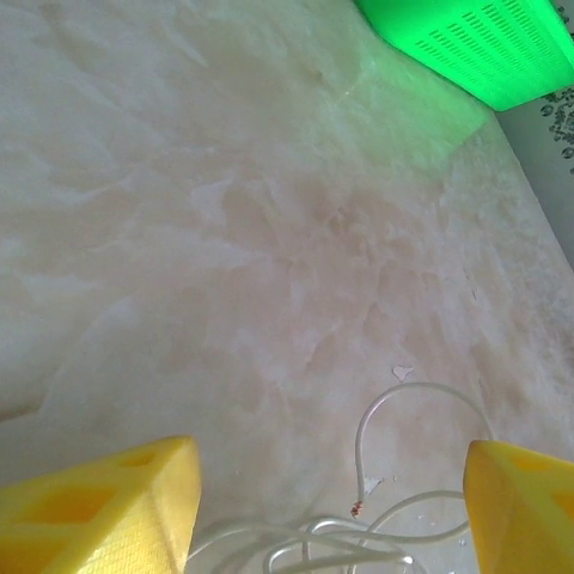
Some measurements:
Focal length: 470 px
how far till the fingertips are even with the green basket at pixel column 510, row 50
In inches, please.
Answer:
13.5
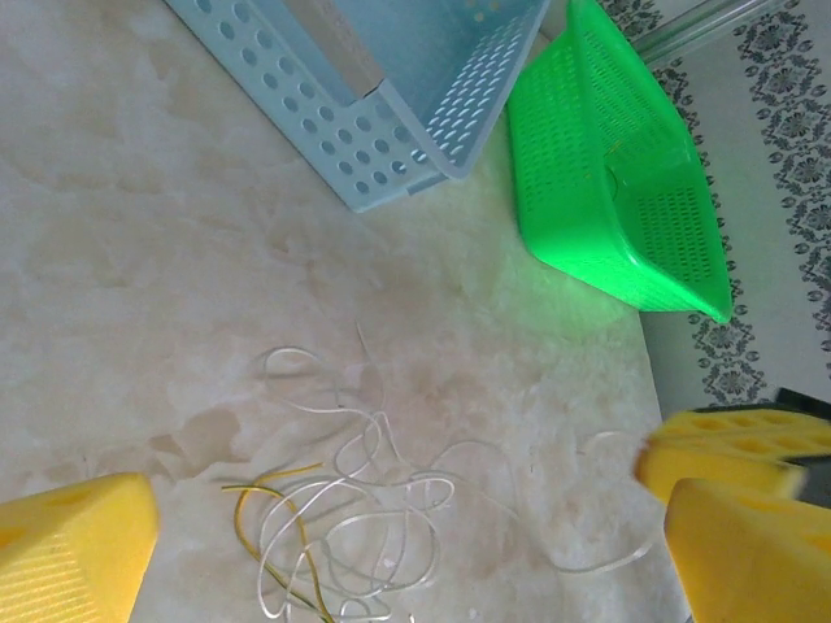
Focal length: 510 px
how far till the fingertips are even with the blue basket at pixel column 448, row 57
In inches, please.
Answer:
16.4
